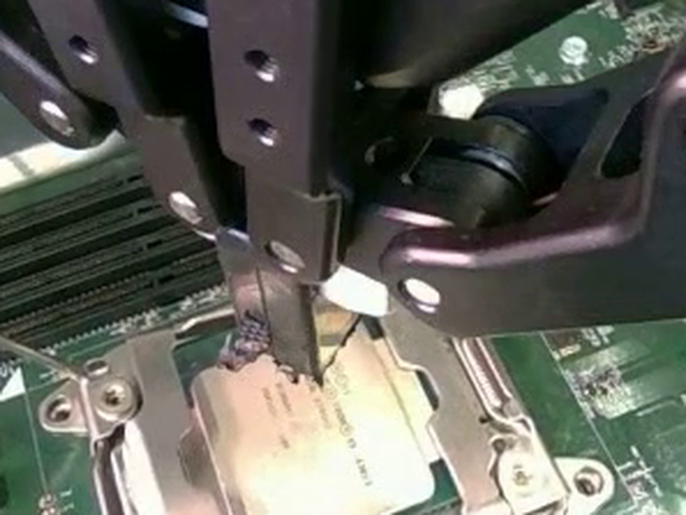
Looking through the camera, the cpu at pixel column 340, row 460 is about 17.5 cm away.
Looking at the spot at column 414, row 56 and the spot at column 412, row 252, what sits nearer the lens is the spot at column 414, row 56.
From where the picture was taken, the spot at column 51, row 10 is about 8.8 cm away.
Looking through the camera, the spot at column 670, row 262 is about 8.7 cm away.
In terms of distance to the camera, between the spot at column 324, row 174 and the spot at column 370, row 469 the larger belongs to the spot at column 370, row 469.
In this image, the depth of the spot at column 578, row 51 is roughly 23.6 cm.
